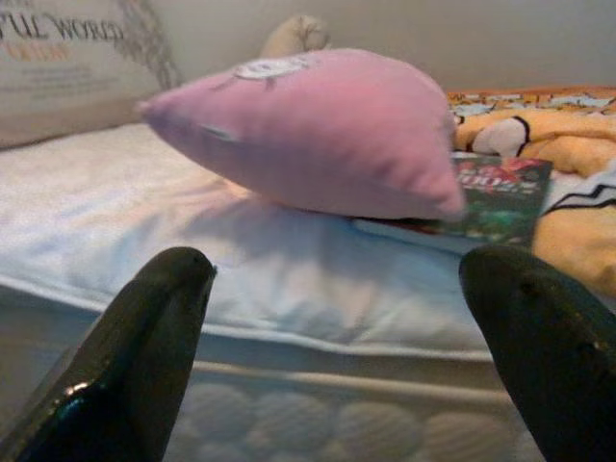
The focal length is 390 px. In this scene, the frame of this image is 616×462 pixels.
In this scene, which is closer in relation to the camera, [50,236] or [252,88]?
[252,88]

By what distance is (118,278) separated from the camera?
35.0 centimetres

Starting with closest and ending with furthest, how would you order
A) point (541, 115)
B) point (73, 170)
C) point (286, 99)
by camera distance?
point (286, 99) < point (541, 115) < point (73, 170)

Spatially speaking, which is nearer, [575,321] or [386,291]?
[575,321]

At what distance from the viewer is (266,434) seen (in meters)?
0.339

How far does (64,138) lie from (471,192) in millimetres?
1044

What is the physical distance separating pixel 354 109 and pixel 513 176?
205mm

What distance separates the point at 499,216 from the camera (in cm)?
31.6

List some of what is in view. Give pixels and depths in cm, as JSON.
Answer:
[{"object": "book", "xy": [495, 197], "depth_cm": 34.6}]

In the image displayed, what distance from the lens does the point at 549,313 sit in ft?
0.231

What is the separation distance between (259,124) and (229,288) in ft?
0.447

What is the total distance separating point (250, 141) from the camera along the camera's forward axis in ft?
0.983

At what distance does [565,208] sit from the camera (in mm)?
302

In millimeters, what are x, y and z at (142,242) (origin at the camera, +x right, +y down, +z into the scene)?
(-156, 12, 373)

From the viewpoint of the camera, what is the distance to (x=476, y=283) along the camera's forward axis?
3.79 inches

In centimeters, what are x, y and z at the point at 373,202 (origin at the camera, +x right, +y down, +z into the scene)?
(5.1, -2.0, 29.4)

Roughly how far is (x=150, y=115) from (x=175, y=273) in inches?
11.17

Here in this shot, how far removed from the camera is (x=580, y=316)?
2.59 inches
